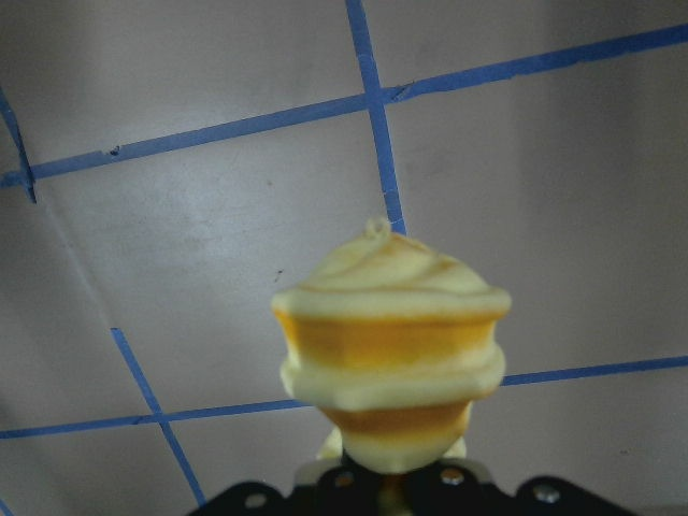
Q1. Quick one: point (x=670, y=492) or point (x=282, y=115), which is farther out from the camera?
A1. point (x=670, y=492)

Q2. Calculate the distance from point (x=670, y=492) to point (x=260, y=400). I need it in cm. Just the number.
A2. 38.3

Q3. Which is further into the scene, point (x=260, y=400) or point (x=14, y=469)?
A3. point (x=14, y=469)

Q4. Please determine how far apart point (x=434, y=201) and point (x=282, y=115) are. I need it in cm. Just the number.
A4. 11.7

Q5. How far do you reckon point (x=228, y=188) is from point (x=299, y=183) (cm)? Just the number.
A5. 5.1

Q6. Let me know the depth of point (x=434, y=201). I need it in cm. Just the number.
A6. 34.2

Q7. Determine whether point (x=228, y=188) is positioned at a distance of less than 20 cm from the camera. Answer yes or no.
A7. No

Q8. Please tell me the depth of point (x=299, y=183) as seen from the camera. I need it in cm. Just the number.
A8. 34.3

